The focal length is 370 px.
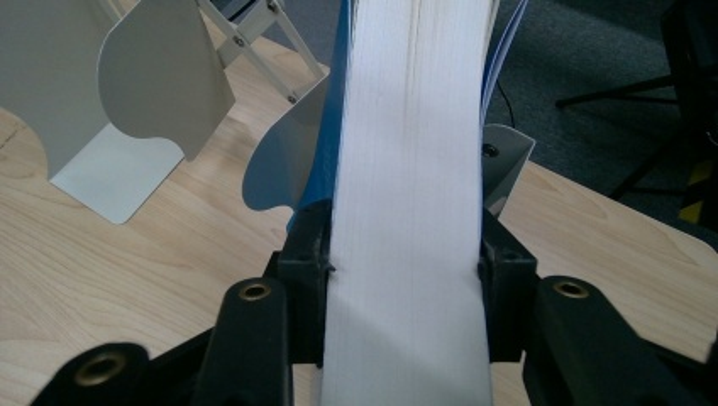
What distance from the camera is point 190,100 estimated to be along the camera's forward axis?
0.294 meters

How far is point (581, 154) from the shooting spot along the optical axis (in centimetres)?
112.3

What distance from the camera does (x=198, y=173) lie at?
341 millimetres

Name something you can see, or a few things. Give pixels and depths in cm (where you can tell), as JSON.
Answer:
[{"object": "white page block", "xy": [410, 170], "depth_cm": 8.0}, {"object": "blue cover", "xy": [334, 127]}]

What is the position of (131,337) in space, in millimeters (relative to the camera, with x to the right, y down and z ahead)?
(-178, 106, 287)

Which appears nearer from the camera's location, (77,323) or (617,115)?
(77,323)

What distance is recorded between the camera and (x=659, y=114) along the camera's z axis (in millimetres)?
1190

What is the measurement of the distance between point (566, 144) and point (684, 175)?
1.246ft

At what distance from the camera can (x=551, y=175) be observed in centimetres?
35.8

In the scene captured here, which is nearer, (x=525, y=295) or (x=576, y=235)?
(x=525, y=295)

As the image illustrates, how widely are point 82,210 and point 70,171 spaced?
0.042 meters

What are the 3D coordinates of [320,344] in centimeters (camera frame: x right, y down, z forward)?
(-0.8, 2.9, 7.4)

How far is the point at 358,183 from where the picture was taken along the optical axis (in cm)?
8.0

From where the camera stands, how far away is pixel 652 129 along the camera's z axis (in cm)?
116.7

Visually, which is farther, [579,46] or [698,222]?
[579,46]

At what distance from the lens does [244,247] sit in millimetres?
318

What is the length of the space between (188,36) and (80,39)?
0.115m

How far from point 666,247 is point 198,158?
1.448 feet
